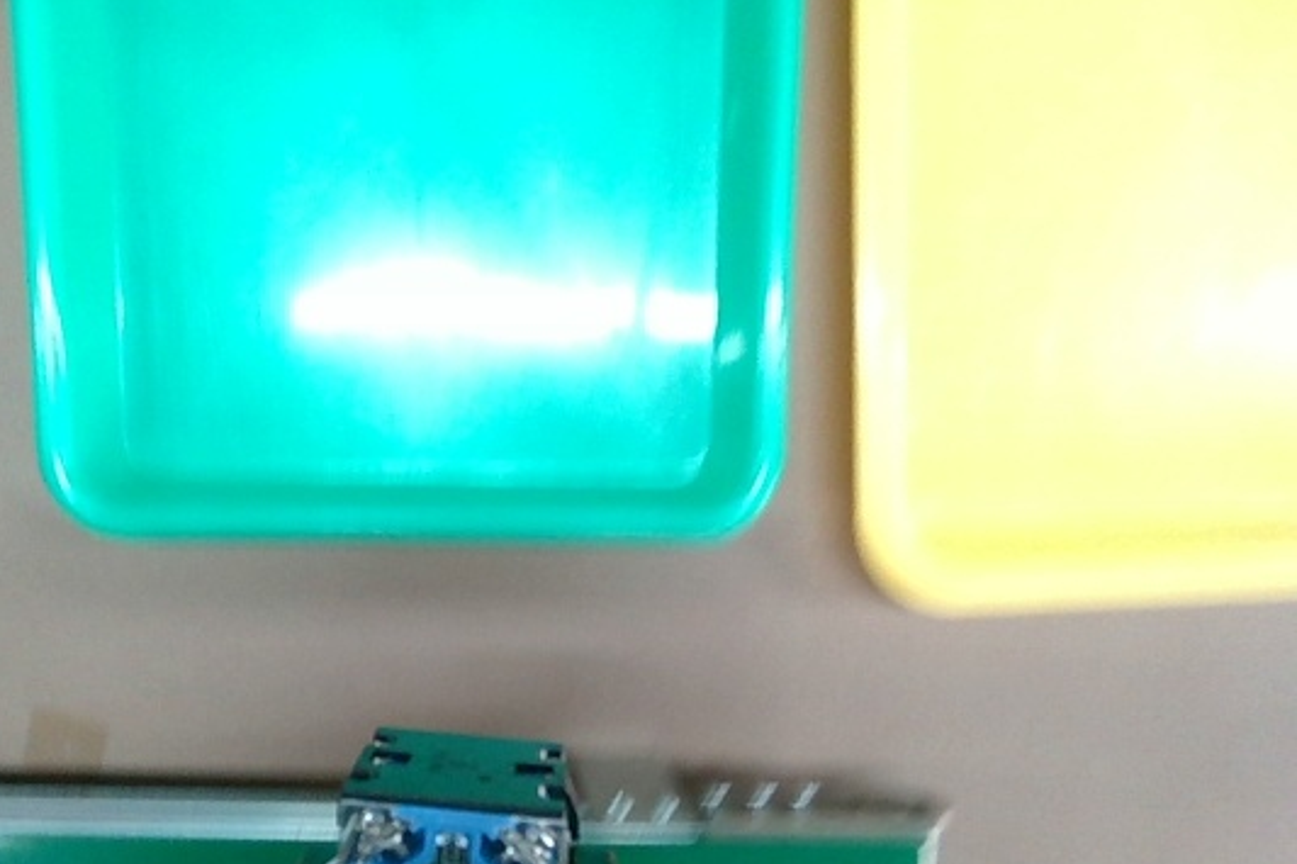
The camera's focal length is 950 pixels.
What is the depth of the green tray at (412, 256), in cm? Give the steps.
Actual size ≈ 25.0 cm
Edges: (30, 257), (787, 257)
Size in pixels = 787 − 30 = 757 px
Depth = focal length × actual size / size in pixels = 950 × 25.0 / 757 = 31.4 cm
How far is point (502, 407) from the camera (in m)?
0.340
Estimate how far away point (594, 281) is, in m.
0.334
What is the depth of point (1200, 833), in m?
0.369
